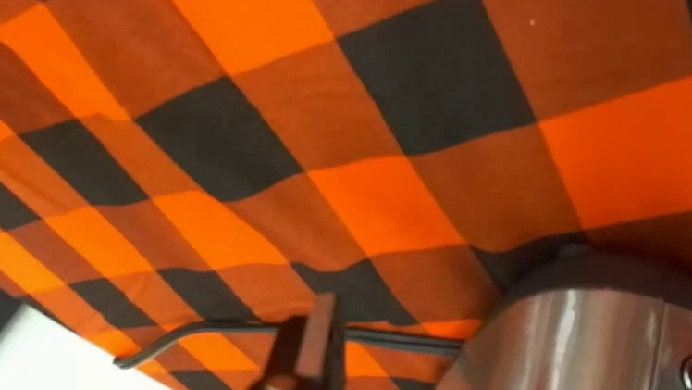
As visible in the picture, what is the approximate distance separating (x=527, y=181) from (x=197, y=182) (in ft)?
0.401

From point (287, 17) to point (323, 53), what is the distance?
13 millimetres

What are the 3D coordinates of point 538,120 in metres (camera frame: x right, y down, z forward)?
(0.049, -0.019, 0.169)

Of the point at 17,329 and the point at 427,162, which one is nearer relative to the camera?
the point at 427,162

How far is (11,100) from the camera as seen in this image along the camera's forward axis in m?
0.261

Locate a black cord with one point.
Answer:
(215, 329)

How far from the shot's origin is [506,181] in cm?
18.8

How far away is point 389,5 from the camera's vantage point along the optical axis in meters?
0.164

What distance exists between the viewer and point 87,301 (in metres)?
0.376

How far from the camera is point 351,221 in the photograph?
0.231 m

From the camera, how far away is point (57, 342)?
31.81 inches

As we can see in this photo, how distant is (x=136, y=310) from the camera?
1.174 ft

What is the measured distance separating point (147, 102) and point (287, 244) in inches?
2.74

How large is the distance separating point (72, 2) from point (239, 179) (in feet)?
0.237

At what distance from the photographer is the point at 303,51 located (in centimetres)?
18.5

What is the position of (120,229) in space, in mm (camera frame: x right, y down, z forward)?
(-96, 15, 300)

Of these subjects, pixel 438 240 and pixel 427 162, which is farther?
pixel 438 240

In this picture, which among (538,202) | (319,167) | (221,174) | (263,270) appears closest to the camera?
(538,202)
